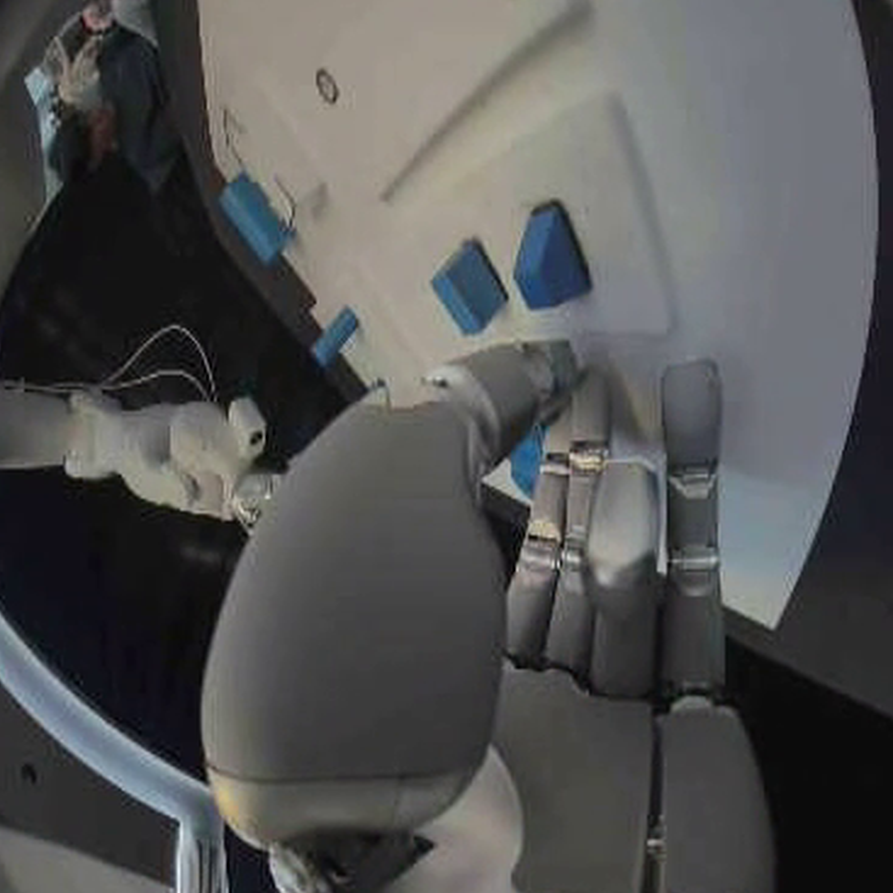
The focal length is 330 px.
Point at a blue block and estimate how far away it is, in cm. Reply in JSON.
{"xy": [551, 268], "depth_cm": 7.5}
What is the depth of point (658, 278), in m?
0.071
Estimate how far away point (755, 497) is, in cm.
9.7
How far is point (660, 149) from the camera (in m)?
0.051
